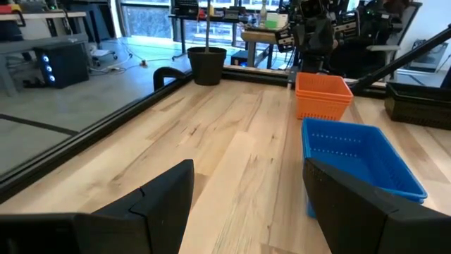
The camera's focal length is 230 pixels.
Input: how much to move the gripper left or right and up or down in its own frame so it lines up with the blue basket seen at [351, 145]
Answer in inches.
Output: It's 7.3 in right and 3.7 in down.
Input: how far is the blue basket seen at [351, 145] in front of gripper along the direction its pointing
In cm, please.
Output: About 23.7 cm.
